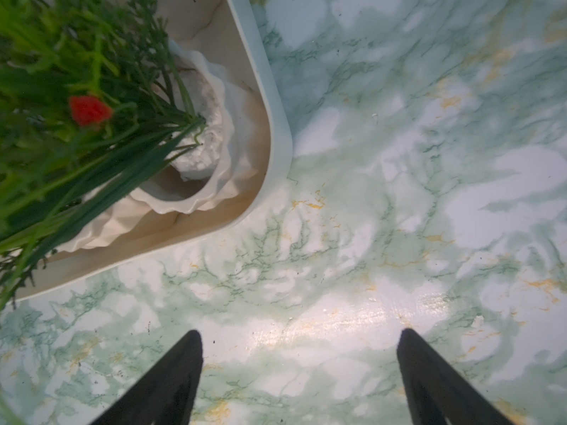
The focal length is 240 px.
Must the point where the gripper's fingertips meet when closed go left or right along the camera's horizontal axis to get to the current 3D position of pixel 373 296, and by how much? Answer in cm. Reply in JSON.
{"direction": "right", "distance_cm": 7.1}

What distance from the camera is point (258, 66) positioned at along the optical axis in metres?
0.122

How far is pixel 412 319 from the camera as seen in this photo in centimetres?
19.2

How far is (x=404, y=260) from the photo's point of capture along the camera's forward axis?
0.615ft

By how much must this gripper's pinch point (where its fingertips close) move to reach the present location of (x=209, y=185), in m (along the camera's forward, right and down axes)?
(0.035, -0.045, -0.063)

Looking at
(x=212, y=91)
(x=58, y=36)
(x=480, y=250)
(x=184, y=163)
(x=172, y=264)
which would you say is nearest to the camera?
(x=58, y=36)

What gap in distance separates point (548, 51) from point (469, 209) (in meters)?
0.109

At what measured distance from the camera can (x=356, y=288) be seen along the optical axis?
0.656 feet

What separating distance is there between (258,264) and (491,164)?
196mm

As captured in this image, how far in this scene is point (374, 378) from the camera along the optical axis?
207 millimetres

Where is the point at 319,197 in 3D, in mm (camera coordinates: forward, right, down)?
(197, 31, -12)

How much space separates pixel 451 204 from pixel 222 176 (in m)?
0.166

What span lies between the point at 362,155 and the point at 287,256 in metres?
0.102

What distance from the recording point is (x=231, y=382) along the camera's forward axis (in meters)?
0.244

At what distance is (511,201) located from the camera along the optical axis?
0.539ft

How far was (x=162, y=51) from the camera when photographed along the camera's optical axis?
0.344 ft

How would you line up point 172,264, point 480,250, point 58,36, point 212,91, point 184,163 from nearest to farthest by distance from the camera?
point 58,36 < point 212,91 < point 184,163 < point 480,250 < point 172,264

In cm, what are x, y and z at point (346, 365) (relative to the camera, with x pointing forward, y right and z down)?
(21.1, 5.7, 12.7)

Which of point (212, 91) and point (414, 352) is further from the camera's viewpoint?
point (212, 91)

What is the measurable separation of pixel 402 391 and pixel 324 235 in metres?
0.143

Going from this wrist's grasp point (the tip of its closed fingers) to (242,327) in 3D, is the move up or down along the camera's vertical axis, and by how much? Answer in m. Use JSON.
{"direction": "down", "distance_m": 0.054}

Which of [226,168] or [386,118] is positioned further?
[386,118]

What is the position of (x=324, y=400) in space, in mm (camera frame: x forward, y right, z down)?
(222, 38, 163)

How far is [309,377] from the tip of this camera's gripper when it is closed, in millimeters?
158

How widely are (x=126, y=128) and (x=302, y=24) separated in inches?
6.19

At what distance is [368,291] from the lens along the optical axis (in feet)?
0.649
